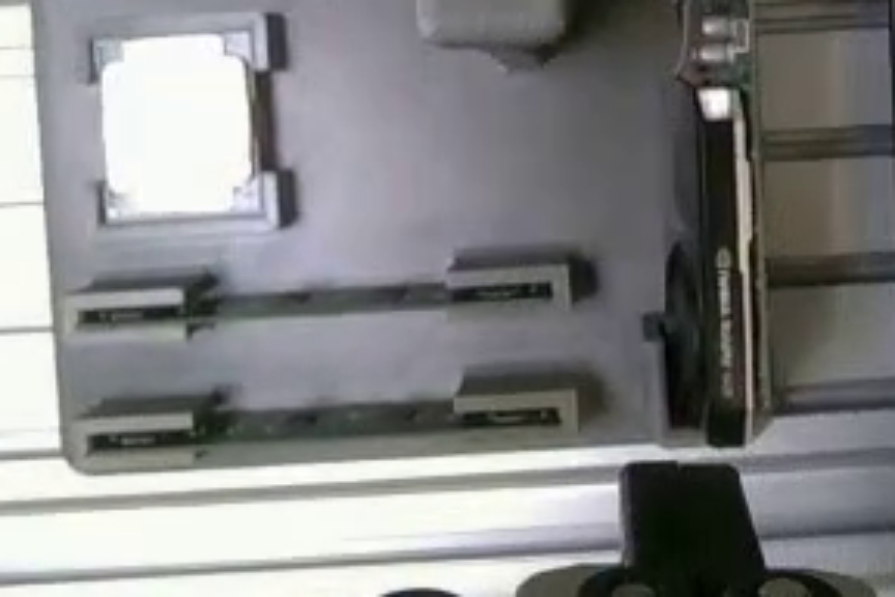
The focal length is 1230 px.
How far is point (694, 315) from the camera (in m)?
0.31
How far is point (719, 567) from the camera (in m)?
0.12
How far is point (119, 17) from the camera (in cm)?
36.8
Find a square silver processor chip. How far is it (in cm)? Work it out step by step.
Location: (188, 150)
Opposite edges: (179, 36), (194, 219)
Size in the image = sqrt((194 - 179)**2 + (219 - 36)**2) = 184 px
Real size ~ 5.4 cm
Distance from the camera = focal length * real size / size in the image = 1230 * 5.4 / 184 = 36.1 cm
